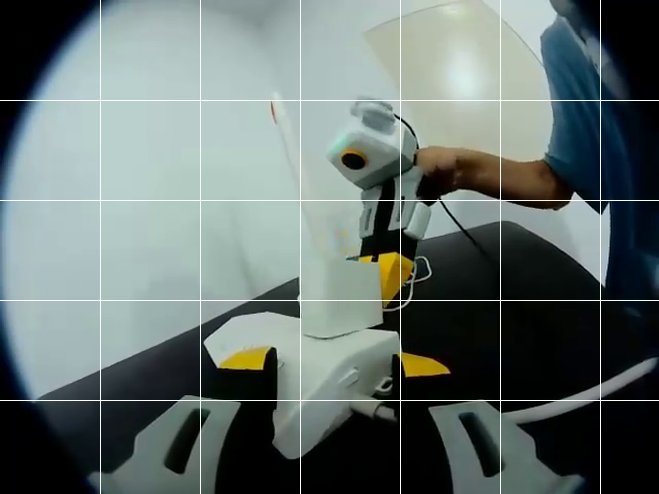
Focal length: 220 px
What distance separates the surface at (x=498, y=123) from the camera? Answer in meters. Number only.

0.437

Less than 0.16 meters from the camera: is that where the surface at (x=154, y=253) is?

No.

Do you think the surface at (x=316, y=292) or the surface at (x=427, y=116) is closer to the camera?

surface at (x=316, y=292)

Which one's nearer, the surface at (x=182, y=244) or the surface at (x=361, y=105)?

surface at (x=361, y=105)

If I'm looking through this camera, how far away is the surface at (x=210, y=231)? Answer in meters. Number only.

0.519

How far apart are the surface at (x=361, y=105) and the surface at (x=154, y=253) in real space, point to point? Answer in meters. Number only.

0.520

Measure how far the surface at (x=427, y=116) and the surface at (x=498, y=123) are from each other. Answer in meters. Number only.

0.240

